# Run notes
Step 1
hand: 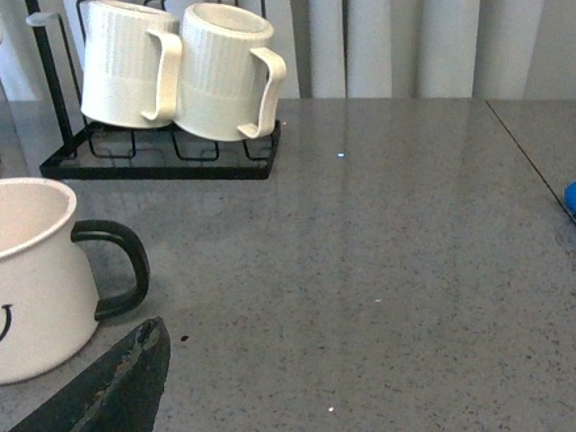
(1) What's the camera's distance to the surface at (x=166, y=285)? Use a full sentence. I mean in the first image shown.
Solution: The estimated depth of the surface at (x=166, y=285) from the camera is 37.1 cm.
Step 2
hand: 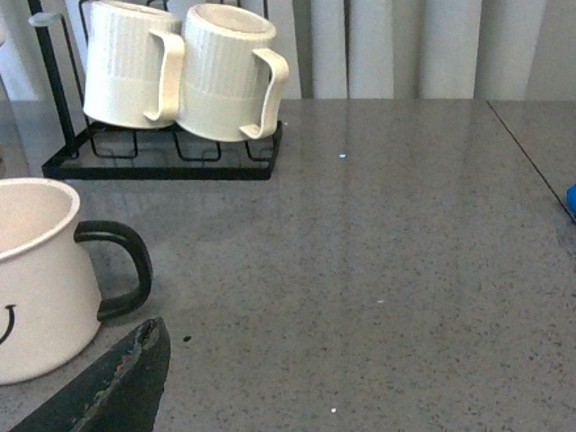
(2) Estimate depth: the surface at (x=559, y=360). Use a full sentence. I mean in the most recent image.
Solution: The range from the camera to the surface at (x=559, y=360) is 29.2 cm.
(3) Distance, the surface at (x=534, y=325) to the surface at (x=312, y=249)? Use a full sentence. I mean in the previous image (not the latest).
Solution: The Euclidean distance from the surface at (x=534, y=325) to the surface at (x=312, y=249) measures 16.5 cm.
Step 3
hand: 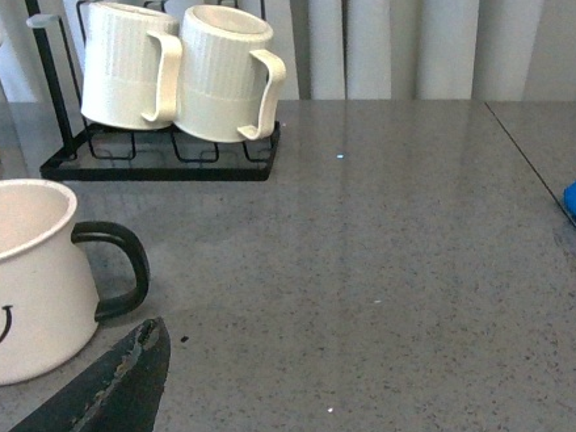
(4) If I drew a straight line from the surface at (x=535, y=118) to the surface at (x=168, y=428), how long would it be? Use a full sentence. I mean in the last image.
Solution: Measured in 3D, the distance from the surface at (x=535, y=118) to the surface at (x=168, y=428) is 56.9 cm.
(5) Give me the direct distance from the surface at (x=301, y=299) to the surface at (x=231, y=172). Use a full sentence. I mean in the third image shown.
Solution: From the surface at (x=301, y=299) to the surface at (x=231, y=172) it is 20.1 cm.
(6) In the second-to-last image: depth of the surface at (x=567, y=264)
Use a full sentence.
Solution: The depth at the surface at (x=567, y=264) is 37.1 cm.
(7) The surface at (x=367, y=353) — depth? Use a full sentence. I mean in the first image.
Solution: The distance between the lens and the surface at (x=367, y=353) is 30.5 cm.
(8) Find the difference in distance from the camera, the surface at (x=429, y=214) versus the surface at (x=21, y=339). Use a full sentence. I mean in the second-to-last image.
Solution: The front-to-back separation from the surface at (x=21, y=339) back to the surface at (x=429, y=214) is 15.9 cm.
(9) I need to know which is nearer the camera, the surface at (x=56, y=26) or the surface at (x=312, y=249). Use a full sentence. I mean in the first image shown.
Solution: Of the surface at (x=56, y=26) and the surface at (x=312, y=249), the shallower in depth is the surface at (x=312, y=249).
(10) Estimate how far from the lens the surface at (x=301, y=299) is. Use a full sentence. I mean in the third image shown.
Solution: By my estimate, the surface at (x=301, y=299) is 35.2 cm from the camera.
